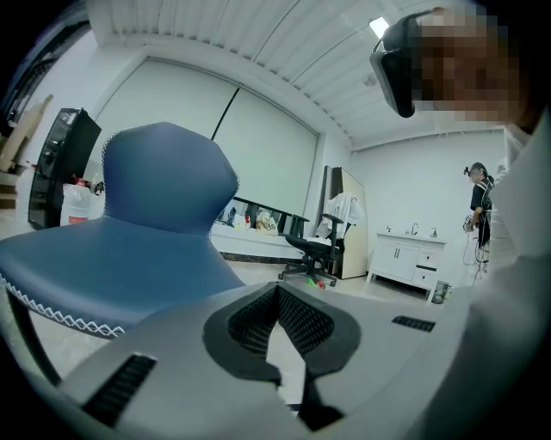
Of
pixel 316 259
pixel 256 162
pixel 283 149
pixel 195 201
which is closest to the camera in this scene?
pixel 195 201

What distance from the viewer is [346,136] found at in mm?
2498

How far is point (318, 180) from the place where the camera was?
2.24 meters

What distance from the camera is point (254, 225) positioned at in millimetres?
1863

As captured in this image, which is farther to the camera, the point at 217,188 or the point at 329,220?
the point at 329,220

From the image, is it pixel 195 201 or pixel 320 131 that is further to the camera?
pixel 320 131

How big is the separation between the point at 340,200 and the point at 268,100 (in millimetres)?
2057

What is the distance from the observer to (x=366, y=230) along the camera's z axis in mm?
2264

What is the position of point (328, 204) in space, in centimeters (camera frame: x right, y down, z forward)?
(73.9, -22.2, 175.3)

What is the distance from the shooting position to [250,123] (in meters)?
1.71

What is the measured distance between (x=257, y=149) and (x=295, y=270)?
1749 mm

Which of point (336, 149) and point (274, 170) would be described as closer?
point (274, 170)

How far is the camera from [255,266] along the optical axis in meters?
1.55

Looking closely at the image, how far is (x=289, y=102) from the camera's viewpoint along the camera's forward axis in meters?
1.79

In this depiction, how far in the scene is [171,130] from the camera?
13.92 inches

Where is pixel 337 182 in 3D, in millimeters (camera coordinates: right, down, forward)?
(1062, -642, 2067)

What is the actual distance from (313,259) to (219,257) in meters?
1.31

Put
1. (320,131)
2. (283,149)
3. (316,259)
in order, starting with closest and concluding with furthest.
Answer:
(316,259) < (283,149) < (320,131)

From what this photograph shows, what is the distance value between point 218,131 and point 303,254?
2259mm

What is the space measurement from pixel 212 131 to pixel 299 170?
1.53 metres

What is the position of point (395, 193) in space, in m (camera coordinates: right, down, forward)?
(2.277, -0.498, 1.940)

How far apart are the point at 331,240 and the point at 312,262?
1.263ft

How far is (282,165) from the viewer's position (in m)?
2.04
